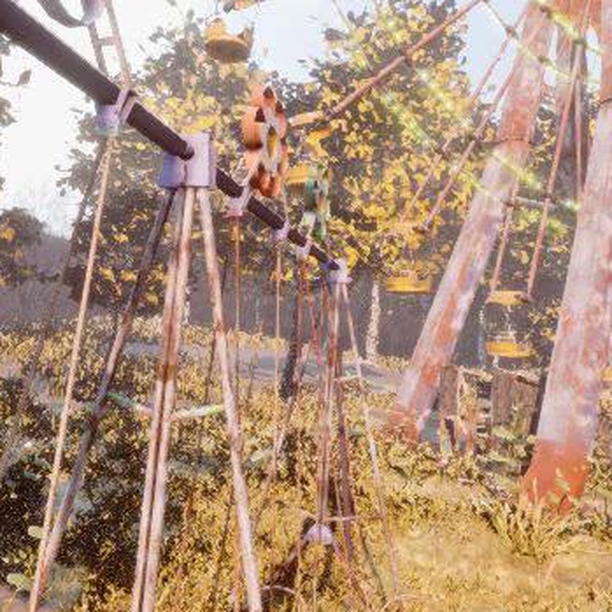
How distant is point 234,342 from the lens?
209ft

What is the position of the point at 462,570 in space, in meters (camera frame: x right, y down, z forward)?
(3.18, 5.38, 12.41)

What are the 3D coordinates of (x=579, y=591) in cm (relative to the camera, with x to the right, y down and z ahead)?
(523, 543, 1176)

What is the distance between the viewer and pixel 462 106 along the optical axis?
62.0 m

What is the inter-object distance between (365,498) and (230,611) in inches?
208

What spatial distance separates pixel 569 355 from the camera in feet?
65.1

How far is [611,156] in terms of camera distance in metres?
21.8

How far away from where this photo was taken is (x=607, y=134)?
2243cm

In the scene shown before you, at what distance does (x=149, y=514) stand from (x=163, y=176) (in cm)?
246

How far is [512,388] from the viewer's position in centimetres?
2139

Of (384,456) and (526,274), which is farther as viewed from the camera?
(526,274)

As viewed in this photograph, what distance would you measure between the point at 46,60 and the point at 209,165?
159cm

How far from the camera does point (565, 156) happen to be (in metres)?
30.1

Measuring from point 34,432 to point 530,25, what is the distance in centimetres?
3003

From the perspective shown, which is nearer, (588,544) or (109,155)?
(109,155)

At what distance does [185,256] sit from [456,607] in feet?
32.8

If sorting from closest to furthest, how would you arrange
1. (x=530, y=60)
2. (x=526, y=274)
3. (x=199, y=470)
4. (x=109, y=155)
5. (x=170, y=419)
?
1. (x=109, y=155)
2. (x=170, y=419)
3. (x=199, y=470)
4. (x=530, y=60)
5. (x=526, y=274)

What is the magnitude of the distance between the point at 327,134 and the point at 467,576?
1485cm

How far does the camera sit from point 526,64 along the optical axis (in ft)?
92.2

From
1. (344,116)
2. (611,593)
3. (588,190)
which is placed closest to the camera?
(611,593)

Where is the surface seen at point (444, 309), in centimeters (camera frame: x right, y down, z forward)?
(637, 1, 2668)

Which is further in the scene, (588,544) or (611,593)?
(588,544)

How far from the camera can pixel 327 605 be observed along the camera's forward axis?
10.8 meters
